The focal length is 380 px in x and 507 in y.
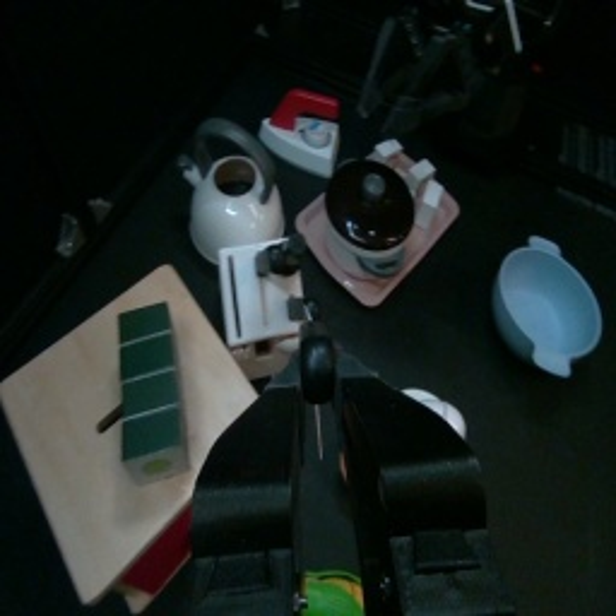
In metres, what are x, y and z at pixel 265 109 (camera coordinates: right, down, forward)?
(-0.061, -0.258, 0.637)

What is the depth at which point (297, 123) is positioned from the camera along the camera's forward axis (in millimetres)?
590

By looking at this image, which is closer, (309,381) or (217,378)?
(309,381)

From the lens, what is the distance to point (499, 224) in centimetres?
56.9

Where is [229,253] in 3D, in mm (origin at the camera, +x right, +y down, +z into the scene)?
(-63, -38, 329)

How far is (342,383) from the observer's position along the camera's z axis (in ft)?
0.37

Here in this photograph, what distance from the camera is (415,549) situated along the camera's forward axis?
71 millimetres

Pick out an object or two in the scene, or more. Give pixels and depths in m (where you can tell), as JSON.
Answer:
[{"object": "green block", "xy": [155, 386], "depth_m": 0.259}, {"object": "tan cutting board", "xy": [85, 446], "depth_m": 0.269}, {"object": "pink tray", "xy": [436, 229], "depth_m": 0.546}, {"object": "cleaver", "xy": [309, 470]}, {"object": "white kettle", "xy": [229, 205], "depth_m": 0.452}, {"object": "blue bowl", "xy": [545, 304], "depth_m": 0.497}]

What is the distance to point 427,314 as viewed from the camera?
48.6 cm

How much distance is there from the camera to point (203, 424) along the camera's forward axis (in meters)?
0.29

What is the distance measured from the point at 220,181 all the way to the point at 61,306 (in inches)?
8.78

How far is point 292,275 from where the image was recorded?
0.34 m

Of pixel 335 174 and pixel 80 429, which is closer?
pixel 80 429

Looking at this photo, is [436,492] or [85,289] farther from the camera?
[85,289]

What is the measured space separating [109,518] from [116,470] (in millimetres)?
24

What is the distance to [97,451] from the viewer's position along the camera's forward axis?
0.881 ft

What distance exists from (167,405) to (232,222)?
23.8 cm

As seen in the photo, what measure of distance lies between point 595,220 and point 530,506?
0.41m
